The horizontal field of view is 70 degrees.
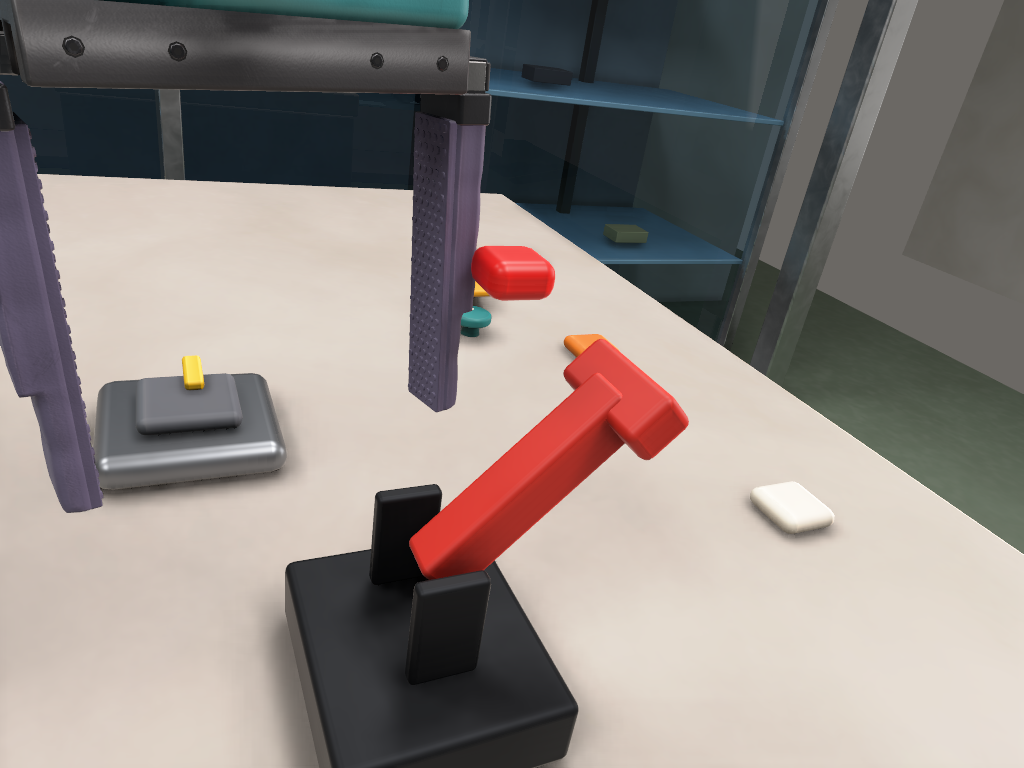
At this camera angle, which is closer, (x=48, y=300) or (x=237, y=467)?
(x=48, y=300)

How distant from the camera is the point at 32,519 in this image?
47.2 centimetres

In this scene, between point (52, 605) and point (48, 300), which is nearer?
point (48, 300)

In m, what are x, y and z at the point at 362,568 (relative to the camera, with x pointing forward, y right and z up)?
(0.419, -0.085, -0.105)

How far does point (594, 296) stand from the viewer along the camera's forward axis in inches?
39.57

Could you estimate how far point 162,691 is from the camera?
376mm

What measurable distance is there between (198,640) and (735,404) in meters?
0.560

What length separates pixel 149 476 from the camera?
506 millimetres

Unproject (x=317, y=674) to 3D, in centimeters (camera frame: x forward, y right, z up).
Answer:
(35.2, -9.3, -13.9)

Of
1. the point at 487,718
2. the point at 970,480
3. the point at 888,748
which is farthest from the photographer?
the point at 970,480

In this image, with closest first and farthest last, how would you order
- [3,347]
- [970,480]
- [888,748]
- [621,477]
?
[3,347] → [888,748] → [621,477] → [970,480]

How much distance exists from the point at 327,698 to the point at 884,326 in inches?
158.05

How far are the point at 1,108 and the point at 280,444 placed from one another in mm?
385

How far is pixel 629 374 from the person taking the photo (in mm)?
354

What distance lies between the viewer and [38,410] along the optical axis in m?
0.219

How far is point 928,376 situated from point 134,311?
131.98 inches

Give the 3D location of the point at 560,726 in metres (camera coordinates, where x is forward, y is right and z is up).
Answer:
(0.356, 0.024, -0.166)

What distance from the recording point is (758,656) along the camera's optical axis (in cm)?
45.8

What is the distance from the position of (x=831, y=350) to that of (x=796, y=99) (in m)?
1.371

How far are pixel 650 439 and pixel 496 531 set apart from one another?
86mm

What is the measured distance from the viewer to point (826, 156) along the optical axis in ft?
7.724

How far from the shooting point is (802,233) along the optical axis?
246.4 centimetres

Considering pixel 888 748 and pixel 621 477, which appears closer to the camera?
pixel 888 748
